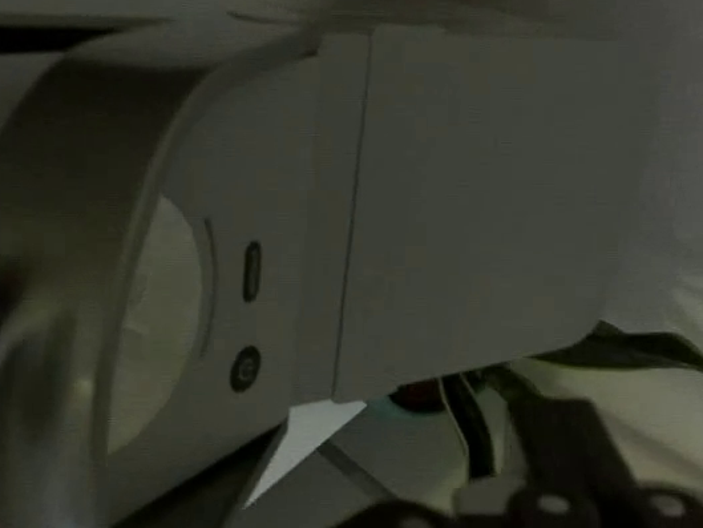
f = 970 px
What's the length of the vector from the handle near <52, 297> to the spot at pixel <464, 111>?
Looks like 15.5 centimeters.
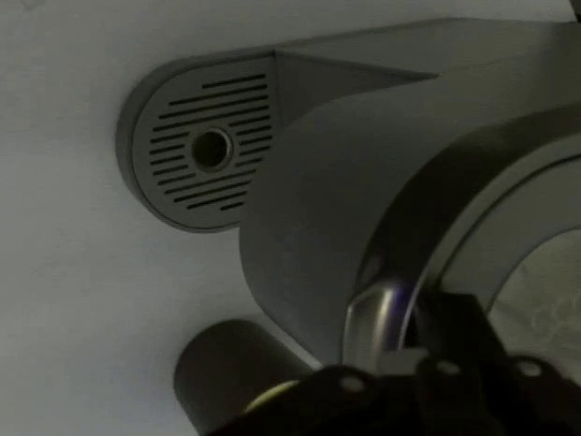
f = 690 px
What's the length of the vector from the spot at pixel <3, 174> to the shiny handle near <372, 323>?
Looks like 31.0 centimeters.
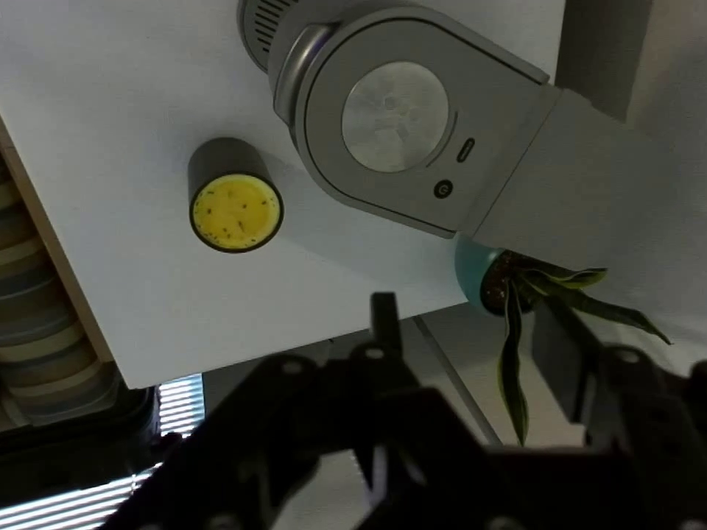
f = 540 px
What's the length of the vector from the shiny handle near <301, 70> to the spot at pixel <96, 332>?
Looks like 55.4 centimeters.
